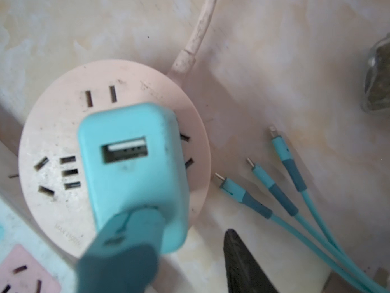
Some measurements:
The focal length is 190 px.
* **camera range to the spot at column 274, row 120:** 124 mm.
* **3D dist the spot at column 375, row 18 to the round pink socket hub at column 55, row 136:** 202 mm.
* **Euclidean distance the spot at column 154, row 46 to the spot at column 274, row 120:** 92 mm.
* **the round pink socket hub at column 55, row 136 z-depth:** 95 mm.
* **deeper of the spot at column 112, row 269 and the spot at column 375, row 18:** The spot at column 375, row 18.
